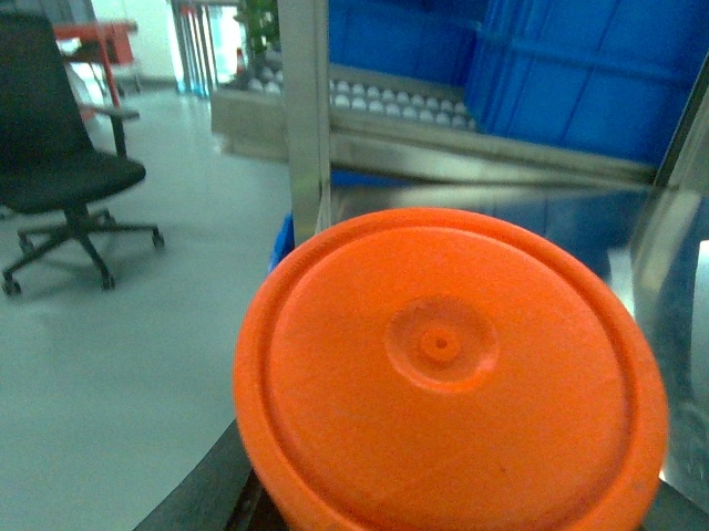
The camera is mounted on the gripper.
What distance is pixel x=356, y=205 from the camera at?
Its depth is about 0.658 metres.
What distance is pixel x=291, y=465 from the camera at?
Its depth is about 0.060 metres.
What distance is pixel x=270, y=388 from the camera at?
Its depth is about 0.063 metres.
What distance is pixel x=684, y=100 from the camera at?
Its depth is about 0.729 metres.
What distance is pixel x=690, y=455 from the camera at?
Its depth is about 0.302 metres.
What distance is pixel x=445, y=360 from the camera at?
Its depth is about 0.064 metres.
